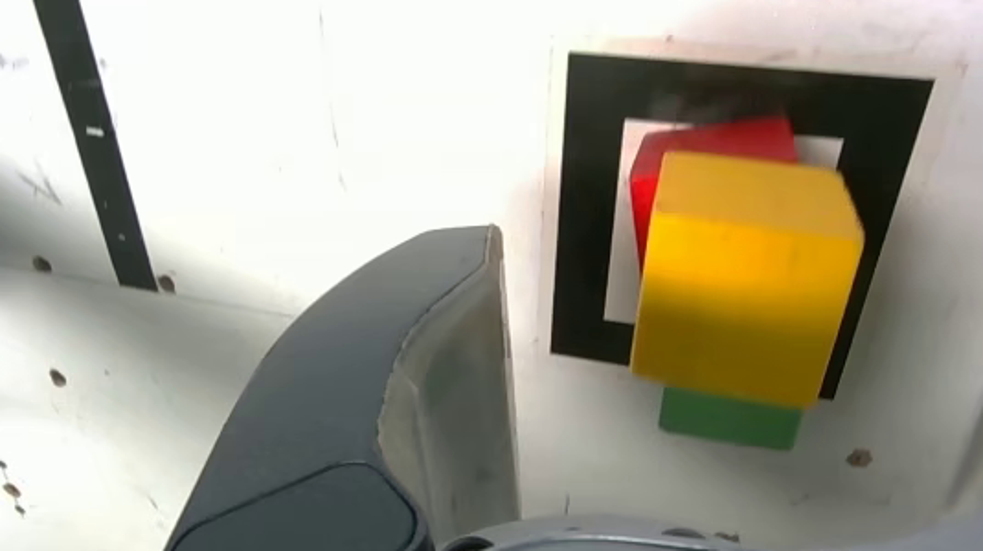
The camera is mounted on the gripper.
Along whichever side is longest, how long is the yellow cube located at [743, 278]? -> 5.5cm
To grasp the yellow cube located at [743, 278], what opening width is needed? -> 3.9cm
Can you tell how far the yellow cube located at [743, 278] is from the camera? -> 14.2cm
